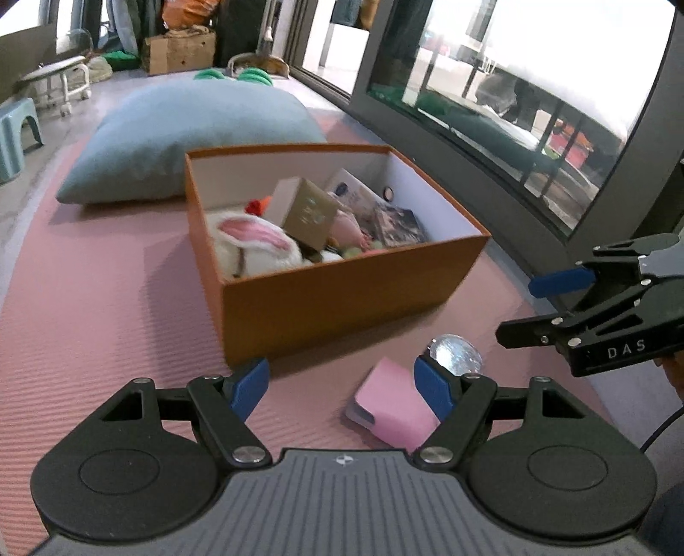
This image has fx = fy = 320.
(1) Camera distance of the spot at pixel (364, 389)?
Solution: ~26.9 cm
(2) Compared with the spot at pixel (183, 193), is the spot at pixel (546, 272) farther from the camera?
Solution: yes
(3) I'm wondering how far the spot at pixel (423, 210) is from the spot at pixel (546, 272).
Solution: ~28.5 cm
